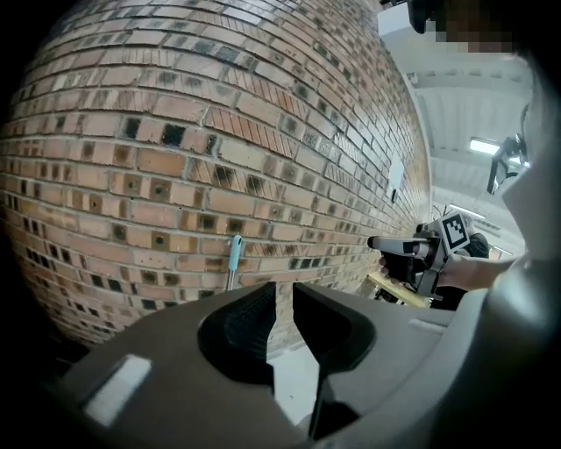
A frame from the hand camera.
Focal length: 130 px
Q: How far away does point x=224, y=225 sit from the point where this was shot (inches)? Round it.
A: Maybe 13 inches.
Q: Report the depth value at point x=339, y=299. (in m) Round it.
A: Somewhere near 0.06 metres.
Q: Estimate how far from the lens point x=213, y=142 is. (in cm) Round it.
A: The depth is 25 centimetres.
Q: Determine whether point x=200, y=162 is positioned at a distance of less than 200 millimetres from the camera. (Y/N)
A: N.
